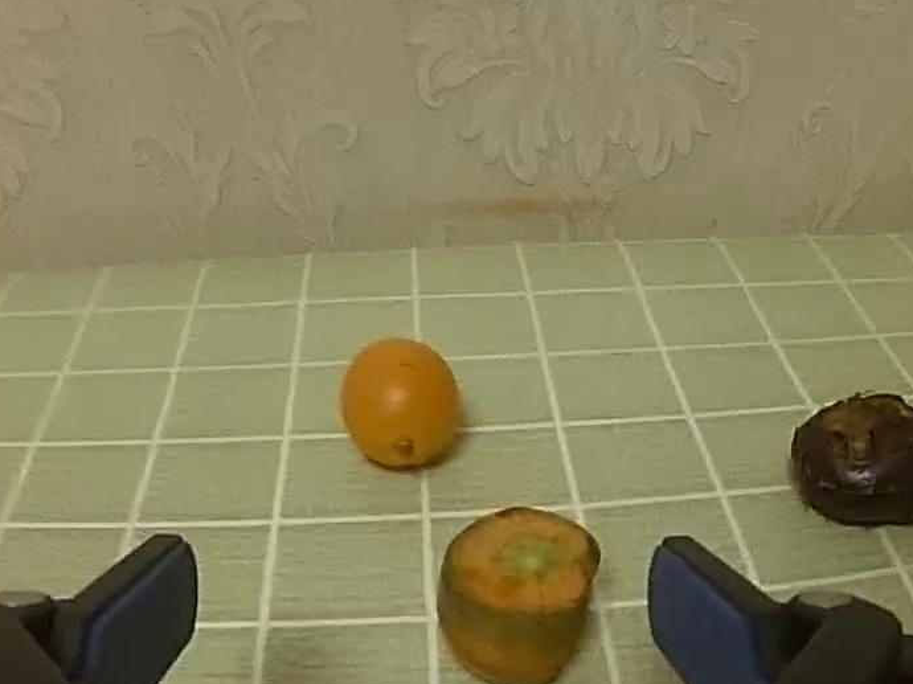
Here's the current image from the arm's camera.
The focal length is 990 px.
- Judging by the image, how wide do you think the kumquat is?
- 3.1 cm
- Can you measure the worktop at pixel (719,323) to the carrot slice at pixel (520,614)?
- 16.1 cm
- Who's closer to the camera, the worktop or the carrot slice?
- the carrot slice
